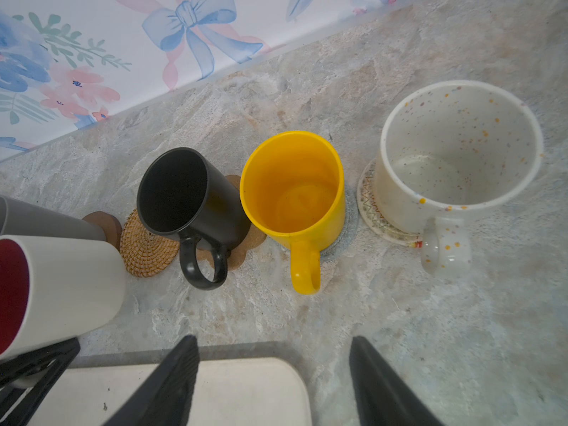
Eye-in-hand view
Measure the straight-line distance from the red-lined white cup at [61, 287] to the rattan coaster at [146, 247]. Use mm. Roughly is fine. Digits only.
Answer: 152
The red-lined white cup at [61, 287] vs the rattan coaster at [146, 247]: is the first one nearer the camera? Yes or no?
Answer: Yes.
Give me the depth of the point at [90, 206]. Use mm. Roughly is fine. Digits only.
Answer: 388
What is the distance between the camera and the point at [414, 144] in mm? Roughly is fine. Digits only.
Answer: 234
How far from the camera would you say the point at [65, 67] is in mm? Roughly is fine. Digits only.
Answer: 379
